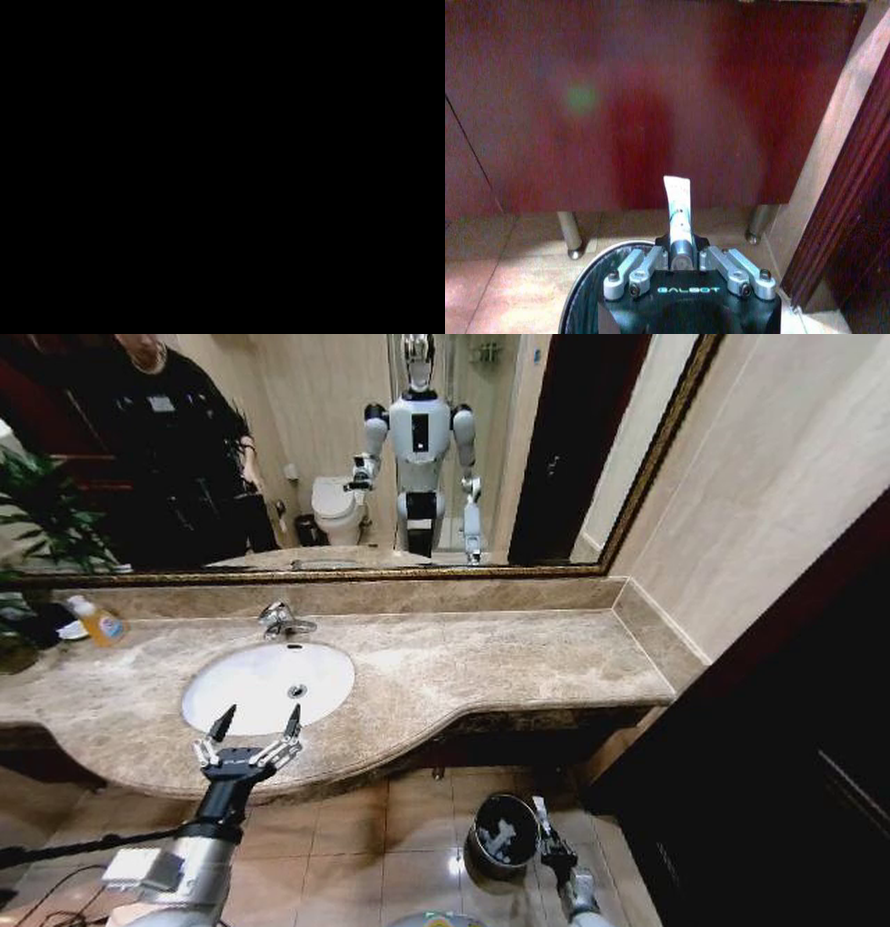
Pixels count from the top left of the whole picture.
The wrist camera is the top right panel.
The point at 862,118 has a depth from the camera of 16 inches.
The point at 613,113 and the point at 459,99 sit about 11 inches from each other.
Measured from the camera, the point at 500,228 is 32 inches away.
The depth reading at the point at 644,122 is 19 inches.
